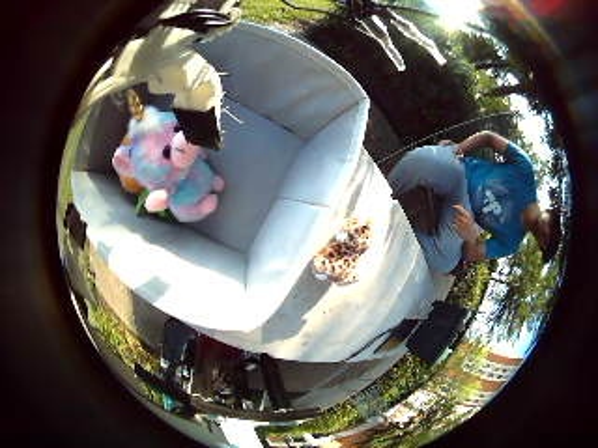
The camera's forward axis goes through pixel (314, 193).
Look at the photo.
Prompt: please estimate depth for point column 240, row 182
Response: 20.0 cm

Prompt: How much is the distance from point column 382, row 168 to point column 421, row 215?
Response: 68.4 cm

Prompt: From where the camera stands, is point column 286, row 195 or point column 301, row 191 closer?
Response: point column 301, row 191

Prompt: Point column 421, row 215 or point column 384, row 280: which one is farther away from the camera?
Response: point column 421, row 215

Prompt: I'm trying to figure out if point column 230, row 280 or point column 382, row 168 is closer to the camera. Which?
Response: point column 230, row 280

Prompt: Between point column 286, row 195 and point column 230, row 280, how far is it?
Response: 11.8 cm

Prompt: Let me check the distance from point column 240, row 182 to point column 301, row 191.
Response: 11.7 cm

